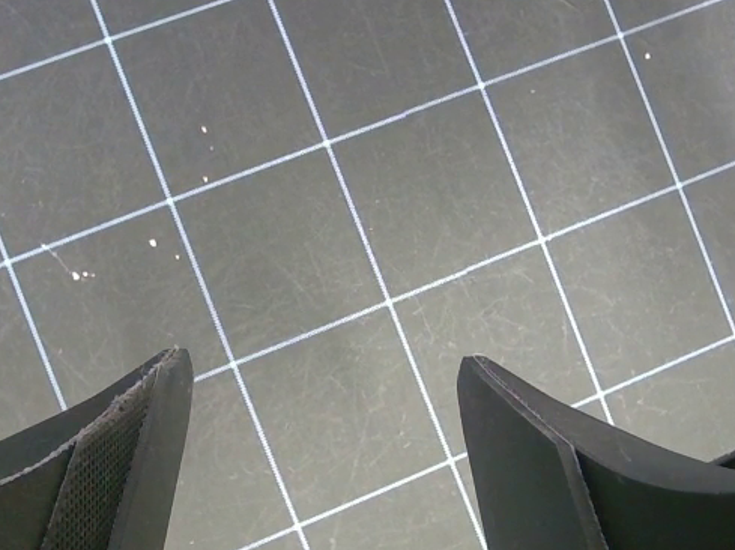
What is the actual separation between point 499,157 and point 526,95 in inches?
1.80

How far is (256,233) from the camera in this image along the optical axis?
36.8 cm

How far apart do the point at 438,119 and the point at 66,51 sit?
9.33 inches

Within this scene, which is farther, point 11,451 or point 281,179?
point 281,179

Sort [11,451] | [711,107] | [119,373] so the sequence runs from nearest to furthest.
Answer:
1. [11,451]
2. [119,373]
3. [711,107]

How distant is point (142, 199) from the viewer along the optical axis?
0.359 meters

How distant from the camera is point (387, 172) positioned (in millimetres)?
381

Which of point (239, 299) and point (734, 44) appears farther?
point (734, 44)

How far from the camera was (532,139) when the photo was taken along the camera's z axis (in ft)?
1.299

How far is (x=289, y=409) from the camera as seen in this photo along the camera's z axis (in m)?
0.363

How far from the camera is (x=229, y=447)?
1.171 ft

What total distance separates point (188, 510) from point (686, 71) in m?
0.436

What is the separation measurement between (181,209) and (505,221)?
207 mm

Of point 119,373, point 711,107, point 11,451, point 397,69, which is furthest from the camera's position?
point 711,107

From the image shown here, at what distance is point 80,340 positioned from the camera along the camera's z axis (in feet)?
1.145

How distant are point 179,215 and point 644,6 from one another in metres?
0.341

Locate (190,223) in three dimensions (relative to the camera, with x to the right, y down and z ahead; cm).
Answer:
(-11.0, -3.2, 36.2)

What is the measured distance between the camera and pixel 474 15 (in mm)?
396

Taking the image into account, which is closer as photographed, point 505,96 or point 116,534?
point 116,534

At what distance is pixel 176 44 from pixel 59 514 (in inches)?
13.87

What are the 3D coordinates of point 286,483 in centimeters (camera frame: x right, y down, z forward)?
(-5.1, 12.9, 36.0)

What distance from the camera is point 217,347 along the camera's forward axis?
1.180 ft

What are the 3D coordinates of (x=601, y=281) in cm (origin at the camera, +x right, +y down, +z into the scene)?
(15.4, 0.5, 39.6)
